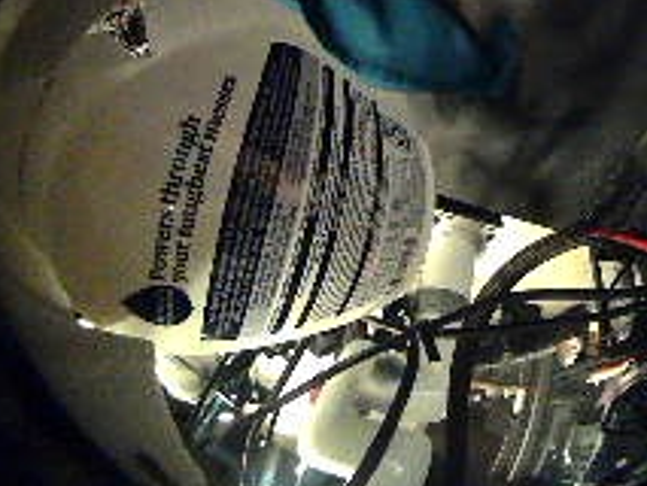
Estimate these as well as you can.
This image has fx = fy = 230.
Query: Estimate depth: pixel <514, 183>. Reply in plain English.
Result: 18.0 cm or so.
Query: Estimate depth: pixel <305, 31>. Reply in plain English.
Result: 17.2 cm or so.
Query: Estimate depth: pixel <460, 177>. Reply in plain English.
Result: 21.3 cm or so.
Query: Estimate depth: pixel <542, 211>. Reply in plain English.
Result: 18.5 cm or so.
